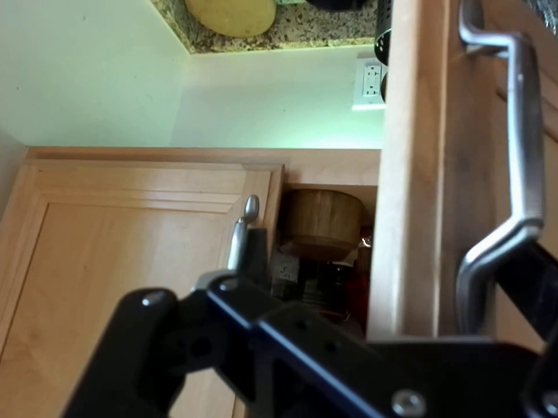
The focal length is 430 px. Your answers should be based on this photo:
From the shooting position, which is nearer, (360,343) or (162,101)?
(360,343)

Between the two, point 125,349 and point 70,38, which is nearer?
point 125,349

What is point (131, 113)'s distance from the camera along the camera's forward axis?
81.9cm

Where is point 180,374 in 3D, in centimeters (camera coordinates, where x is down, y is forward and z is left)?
(4.4, 11.6, 2.6)

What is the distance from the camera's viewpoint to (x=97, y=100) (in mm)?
736

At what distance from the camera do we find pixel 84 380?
0.276ft

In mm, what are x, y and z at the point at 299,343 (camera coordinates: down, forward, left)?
(27, 86, -4)

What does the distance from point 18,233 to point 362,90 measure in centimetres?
61.6

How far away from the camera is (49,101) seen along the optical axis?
0.652 meters

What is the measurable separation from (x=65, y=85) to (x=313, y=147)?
0.425 m

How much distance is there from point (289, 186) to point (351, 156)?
7.5 cm

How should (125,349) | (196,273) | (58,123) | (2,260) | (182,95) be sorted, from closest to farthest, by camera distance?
(125,349) < (196,273) < (2,260) < (58,123) < (182,95)

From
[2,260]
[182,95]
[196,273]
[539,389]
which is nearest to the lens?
[539,389]

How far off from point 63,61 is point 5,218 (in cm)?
25.7

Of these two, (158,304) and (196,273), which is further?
(196,273)

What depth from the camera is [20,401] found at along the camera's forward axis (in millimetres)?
477

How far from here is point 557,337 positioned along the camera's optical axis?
0.085 meters

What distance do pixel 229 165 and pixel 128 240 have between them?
0.143 m

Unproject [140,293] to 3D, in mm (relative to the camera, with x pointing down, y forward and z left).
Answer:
(21, 110, 35)

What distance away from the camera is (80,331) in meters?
0.476

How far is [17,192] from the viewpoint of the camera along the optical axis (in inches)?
22.69

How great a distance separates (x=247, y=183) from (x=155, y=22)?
1.873 ft

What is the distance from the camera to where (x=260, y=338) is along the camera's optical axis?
0.305 ft
